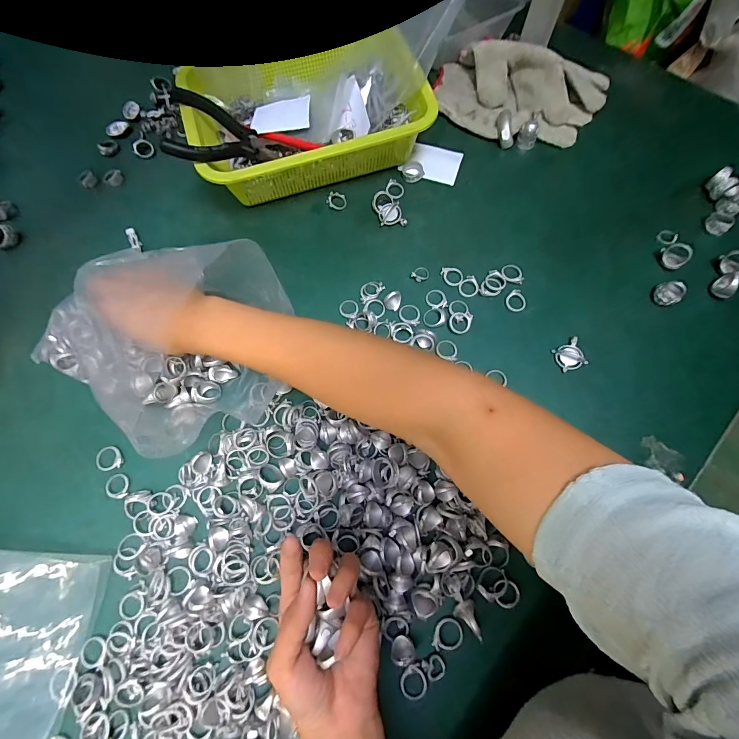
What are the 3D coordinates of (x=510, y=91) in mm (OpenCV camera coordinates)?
(187, -368, 493)

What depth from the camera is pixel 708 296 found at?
40.0 centimetres

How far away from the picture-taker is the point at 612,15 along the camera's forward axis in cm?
117.3

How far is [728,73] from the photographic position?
1.05 meters

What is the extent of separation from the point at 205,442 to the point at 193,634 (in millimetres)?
159

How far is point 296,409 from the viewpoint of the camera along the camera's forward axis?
0.37 metres

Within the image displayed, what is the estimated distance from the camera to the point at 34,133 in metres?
0.50

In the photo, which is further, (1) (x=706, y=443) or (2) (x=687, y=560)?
(1) (x=706, y=443)

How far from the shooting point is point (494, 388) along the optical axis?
0.23 m

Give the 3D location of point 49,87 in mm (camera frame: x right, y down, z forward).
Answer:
(-458, -403, 532)

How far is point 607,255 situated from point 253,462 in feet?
1.48

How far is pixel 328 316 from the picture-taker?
1.331ft

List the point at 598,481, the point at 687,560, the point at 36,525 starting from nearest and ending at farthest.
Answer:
the point at 687,560
the point at 598,481
the point at 36,525

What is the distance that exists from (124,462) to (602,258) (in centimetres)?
55.9

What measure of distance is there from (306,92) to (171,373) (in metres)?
0.38

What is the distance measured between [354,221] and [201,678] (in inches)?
18.45

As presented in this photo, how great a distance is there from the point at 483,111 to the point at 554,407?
1.287ft

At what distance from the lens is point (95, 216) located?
0.46 meters

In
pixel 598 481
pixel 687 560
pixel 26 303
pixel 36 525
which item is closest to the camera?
pixel 687 560

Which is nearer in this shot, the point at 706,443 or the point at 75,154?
the point at 706,443

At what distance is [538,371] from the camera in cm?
37.7

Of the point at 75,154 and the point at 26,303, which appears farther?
the point at 75,154

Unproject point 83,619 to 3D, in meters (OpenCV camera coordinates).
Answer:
(-0.245, 0.214, 0.318)
